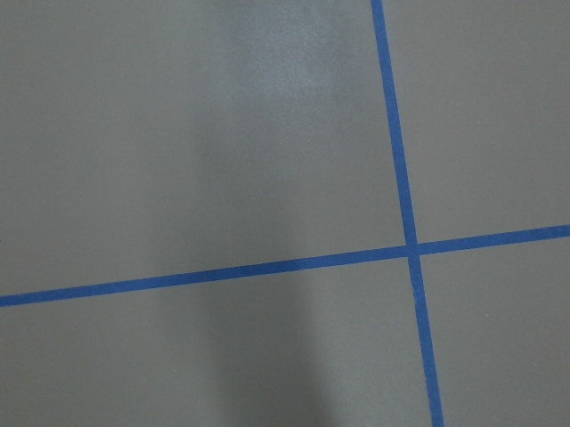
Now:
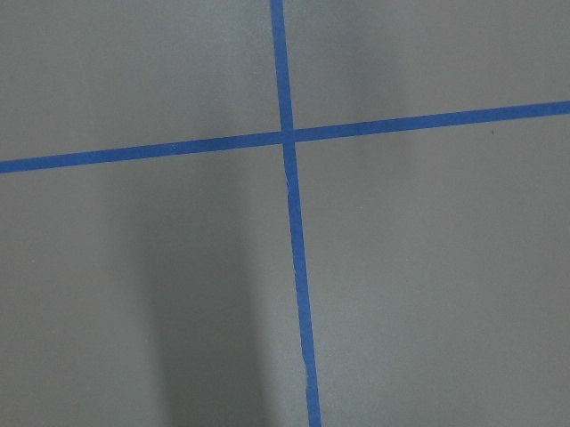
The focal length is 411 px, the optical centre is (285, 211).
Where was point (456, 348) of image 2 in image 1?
out of view
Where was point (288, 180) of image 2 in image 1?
[413, 290]
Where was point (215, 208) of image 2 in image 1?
[345, 318]
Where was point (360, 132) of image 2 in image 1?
[479, 243]
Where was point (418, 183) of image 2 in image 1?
[539, 290]
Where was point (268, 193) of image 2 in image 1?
[395, 303]
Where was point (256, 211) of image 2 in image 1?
[384, 320]
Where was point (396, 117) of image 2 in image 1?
[513, 229]
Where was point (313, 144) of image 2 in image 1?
[435, 256]
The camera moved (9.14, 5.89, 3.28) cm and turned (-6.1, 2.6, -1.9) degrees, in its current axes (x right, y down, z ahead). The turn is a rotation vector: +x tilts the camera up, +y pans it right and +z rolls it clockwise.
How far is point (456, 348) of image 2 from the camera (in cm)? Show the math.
Match in image 1: out of view, so can't triangulate
Depth ≈ 33.6 cm
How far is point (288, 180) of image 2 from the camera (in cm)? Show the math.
Match in image 1: (413, 290)
Lens distortion: small
Without the rotation = (413, 290) rotated by (6.1, -2.6, 1.9) degrees = (389, 248)
Shift in x = 389 − 288 = 101 px
Pixels from centre = 389 − 285 = 104 px
Depth = (focal length × move right − pixels from centre × move ahead) / shift = (411 × 9.14 − 104 × 3.28) / 101 = (3756.54 − 341.12) / 101 = 3415.42 / 101 = 33.8 cm
